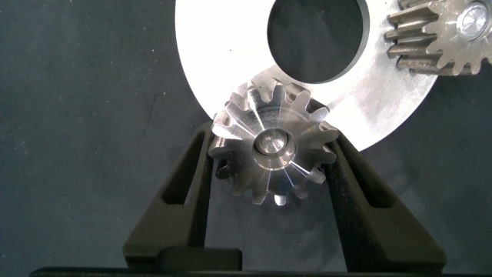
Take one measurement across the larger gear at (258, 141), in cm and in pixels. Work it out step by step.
Real size ≈ 4.5 cm
Edges: (216, 137), (329, 149)
Apparent size = √((329 − 216)² + (149 − 137)²) = 114 px
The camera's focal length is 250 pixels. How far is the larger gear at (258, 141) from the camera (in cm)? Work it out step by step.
Distance = focal length × real size / apparent size = 250 × 4.5 / 114 = 9.9 cm
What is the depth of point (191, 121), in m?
0.14
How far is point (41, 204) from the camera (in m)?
0.15
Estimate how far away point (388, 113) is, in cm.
13.6
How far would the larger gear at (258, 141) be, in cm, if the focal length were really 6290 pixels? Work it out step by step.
Distance = focal length × real size / apparent size = 6290 × 4.5 / 114 = 248.3 cm
